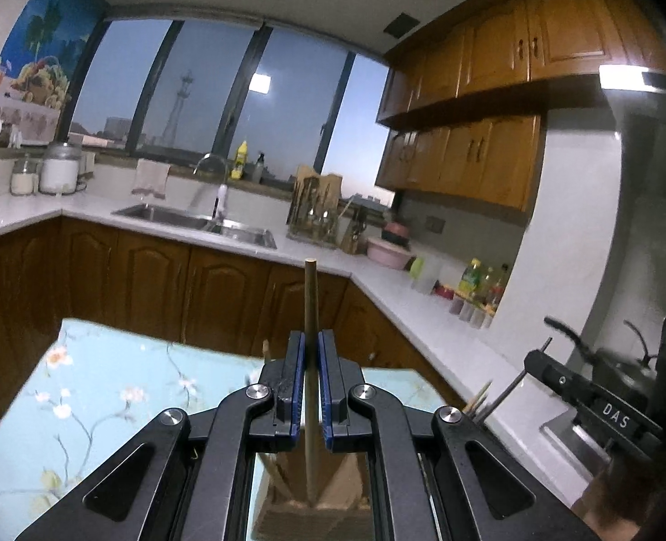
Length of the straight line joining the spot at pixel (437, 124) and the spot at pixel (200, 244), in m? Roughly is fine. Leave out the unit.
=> 1.33
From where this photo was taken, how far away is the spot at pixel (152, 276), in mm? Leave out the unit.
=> 1036
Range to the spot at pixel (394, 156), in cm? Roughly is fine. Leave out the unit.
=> 165
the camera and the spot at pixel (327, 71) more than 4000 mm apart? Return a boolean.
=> false
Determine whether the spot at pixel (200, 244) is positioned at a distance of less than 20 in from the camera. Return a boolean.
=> false
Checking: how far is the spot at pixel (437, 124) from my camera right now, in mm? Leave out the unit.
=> 1293
